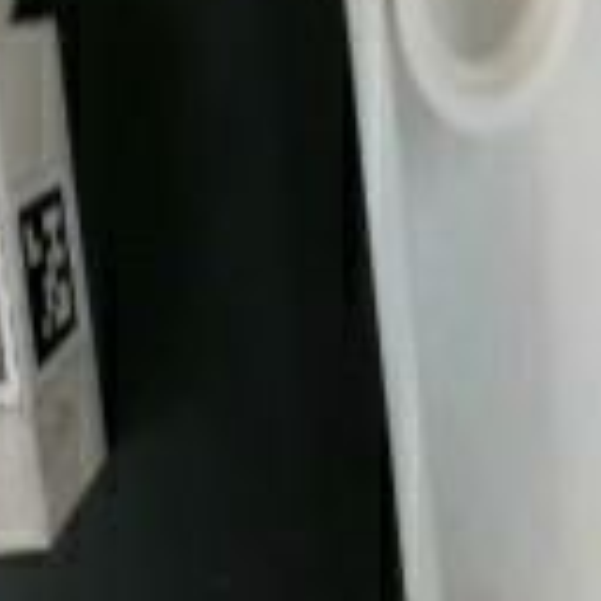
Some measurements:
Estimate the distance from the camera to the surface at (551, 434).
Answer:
6.7 inches
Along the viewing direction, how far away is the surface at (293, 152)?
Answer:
6.7 inches
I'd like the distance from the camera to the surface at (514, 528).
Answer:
6.9 inches
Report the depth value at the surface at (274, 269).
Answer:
6.9 inches
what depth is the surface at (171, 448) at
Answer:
7.3 inches
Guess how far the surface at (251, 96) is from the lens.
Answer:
6.7 inches
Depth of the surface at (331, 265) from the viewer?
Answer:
6.8 inches
